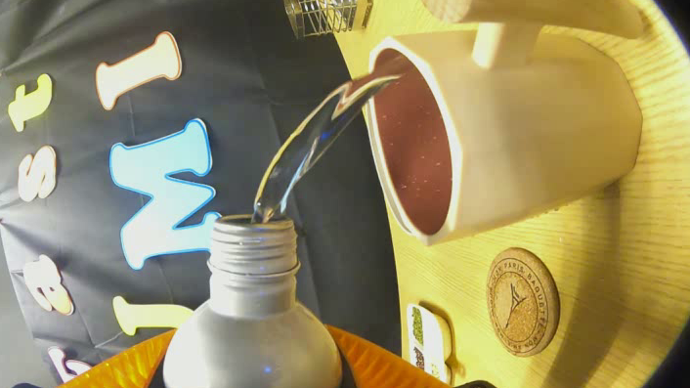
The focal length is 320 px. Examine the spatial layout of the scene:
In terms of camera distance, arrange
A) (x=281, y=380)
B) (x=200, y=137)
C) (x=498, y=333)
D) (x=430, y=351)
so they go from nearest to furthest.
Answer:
(x=281, y=380), (x=498, y=333), (x=430, y=351), (x=200, y=137)

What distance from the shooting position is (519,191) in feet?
0.245

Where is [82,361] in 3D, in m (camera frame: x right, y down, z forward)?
(-0.815, 0.657, 0.650)

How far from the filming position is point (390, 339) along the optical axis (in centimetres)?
66.3

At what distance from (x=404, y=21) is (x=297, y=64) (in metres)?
0.408

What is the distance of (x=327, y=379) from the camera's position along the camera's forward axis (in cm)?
9.3

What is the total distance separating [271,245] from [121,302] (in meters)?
0.821

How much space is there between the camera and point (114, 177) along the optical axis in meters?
0.629

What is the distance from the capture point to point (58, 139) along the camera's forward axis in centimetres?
64.0

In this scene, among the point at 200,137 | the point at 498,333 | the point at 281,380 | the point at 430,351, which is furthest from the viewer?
the point at 200,137

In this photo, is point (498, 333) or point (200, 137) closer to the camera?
point (498, 333)

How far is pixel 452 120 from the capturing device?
0.231ft

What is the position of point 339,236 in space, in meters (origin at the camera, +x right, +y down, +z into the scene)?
(-0.009, 0.097, 0.645)

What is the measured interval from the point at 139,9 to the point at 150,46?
185 mm

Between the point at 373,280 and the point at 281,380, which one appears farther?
the point at 373,280

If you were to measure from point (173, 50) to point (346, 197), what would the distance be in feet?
1.946

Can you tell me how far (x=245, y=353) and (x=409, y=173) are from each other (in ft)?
0.314

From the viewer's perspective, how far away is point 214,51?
64.4 cm

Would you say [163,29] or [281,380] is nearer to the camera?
[281,380]

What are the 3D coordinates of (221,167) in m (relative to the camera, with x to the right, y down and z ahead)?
(-0.257, -0.066, 0.637)

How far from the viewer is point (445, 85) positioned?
0.233ft

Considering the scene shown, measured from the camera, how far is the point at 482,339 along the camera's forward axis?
0.242 metres

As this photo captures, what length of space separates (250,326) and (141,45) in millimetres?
902
